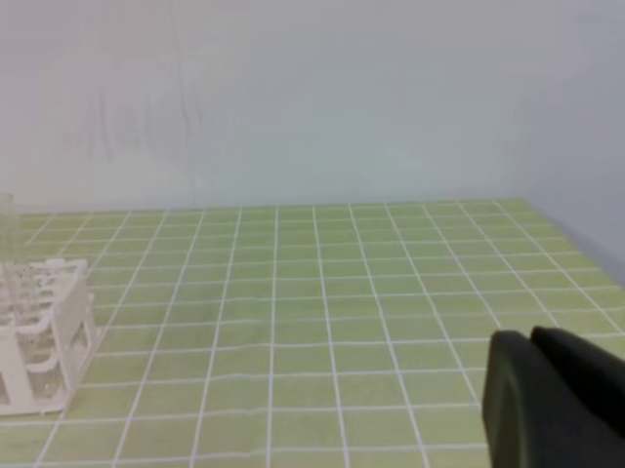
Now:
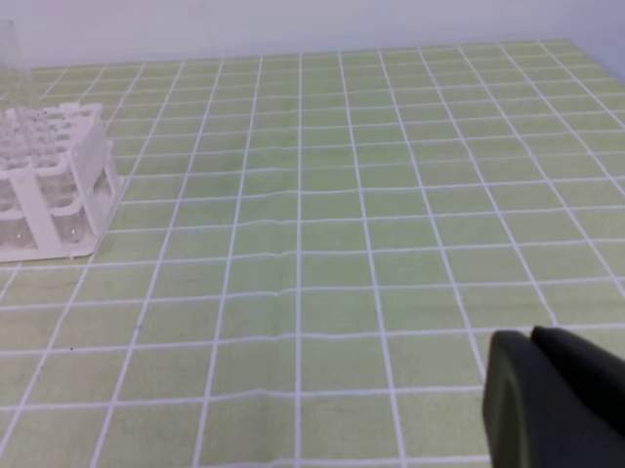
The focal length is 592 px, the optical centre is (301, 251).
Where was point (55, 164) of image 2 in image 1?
[36, 320]
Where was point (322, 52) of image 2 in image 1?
[297, 205]
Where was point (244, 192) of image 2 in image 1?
[218, 344]
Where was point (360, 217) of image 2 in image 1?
[330, 372]
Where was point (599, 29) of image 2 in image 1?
[549, 190]
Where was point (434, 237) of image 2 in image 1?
[401, 394]
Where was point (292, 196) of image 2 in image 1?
[265, 349]
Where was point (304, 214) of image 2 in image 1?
[276, 368]
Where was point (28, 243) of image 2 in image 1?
[2, 398]
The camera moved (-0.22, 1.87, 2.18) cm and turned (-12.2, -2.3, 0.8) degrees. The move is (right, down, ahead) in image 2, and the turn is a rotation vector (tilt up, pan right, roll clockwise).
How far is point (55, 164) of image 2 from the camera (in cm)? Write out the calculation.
Match in image 1: (36, 320)
Lens distortion: small
Corrected for the turn = (36, 320) rotated by (12.2, 2.3, -0.8) degrees = (65, 197)
Parallax in y = 197 - 164 = 33 px
Pixels from centre = 197 - 251 = -54 px
Depth = (focal length * move down - pixels from centre * move ahead) / parallax = (592 * 1.87 - (-54) * 2.18) / 33 = (1107.04 - (-117.72)) / 33 = 1224.76 / 33 = 37.1 cm
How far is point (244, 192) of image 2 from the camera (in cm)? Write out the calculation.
Match in image 1: (218, 344)
Lens distortion: small
Corrected for the turn = (218, 344) rotated by (12.2, 2.3, -0.8) degrees = (243, 218)
Parallax in y = 218 - 192 = 26 px
Pixels from centre = 218 - 251 = -33 px
Depth = (focal length * move down - pixels from centre * move ahead) / parallax = (592 * 1.87 - (-33) * 2.18) / 26 = (1107.04 - (-71.94)) / 26 = 1178.98 / 26 = 45.3 cm
